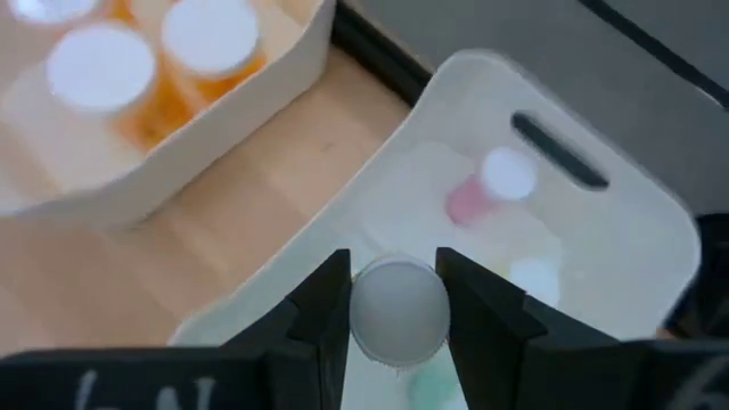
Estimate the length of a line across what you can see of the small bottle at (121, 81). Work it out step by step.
Actual size ≈ 4.2 cm
Opposite edges: (79, 113), (155, 57)
Size in pixels = sqrt((155 - 79)^2 + (113 - 57)^2) = 94 px
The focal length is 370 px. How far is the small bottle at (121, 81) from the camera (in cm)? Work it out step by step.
Depth = focal length * actual size / size in pixels = 370 * 4.2 / 94 = 16.5 cm
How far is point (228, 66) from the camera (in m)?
0.17
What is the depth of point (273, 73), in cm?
19.6
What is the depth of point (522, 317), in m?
0.07
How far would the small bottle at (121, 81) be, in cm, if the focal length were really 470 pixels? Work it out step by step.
Depth = focal length * actual size / size in pixels = 470 * 4.2 / 94 = 21.0 cm
